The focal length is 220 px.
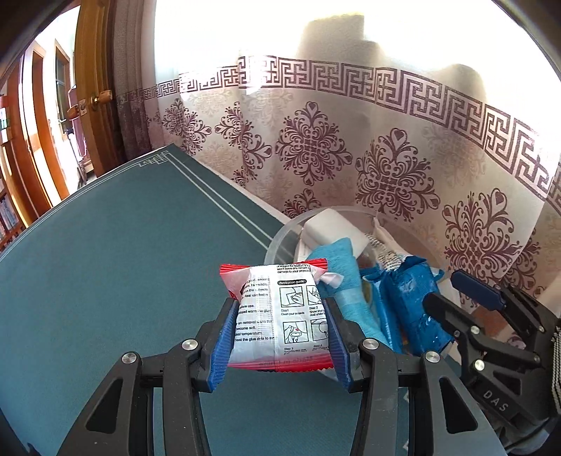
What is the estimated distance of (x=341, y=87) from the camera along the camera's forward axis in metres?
0.222

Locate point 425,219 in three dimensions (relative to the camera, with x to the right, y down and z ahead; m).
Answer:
(0.191, -0.036, 0.239)

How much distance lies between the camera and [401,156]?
0.676 ft

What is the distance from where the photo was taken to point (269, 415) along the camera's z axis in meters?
0.137

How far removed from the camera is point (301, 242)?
0.225 meters

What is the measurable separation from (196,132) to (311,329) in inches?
18.21

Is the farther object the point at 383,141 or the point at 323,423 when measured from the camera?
the point at 383,141

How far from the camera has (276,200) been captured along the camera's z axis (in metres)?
0.369

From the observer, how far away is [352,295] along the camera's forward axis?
15.2 cm

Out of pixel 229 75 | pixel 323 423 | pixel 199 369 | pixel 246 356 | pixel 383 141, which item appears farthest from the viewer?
pixel 229 75

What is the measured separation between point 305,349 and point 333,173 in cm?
29.5

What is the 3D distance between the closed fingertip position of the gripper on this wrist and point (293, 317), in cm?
3.2

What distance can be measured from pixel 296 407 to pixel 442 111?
318mm

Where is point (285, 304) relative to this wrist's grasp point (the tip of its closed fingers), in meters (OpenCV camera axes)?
(0.002, -0.007, -0.028)

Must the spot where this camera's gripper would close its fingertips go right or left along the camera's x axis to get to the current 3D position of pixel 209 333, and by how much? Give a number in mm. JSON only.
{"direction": "left", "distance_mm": 31}

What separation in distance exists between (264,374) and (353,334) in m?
0.116

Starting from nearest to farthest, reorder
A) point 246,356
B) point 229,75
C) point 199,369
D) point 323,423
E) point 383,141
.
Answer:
point 199,369 → point 246,356 → point 323,423 → point 383,141 → point 229,75

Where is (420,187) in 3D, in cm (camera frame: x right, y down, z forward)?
(17.3, -7.4, 22.3)

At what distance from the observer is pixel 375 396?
0.163ft

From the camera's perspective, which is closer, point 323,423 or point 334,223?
point 323,423

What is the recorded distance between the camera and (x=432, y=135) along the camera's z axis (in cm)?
17.2

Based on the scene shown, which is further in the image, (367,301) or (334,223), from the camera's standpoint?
(334,223)

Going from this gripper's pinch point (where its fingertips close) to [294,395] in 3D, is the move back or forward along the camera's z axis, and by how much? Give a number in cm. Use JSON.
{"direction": "forward", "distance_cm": 2.0}

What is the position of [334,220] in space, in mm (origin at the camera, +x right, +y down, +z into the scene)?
(53, -26, 210)

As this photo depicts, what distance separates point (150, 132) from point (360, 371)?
3.254 ft

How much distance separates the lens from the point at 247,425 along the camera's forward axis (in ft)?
0.422

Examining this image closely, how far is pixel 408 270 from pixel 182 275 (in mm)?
228
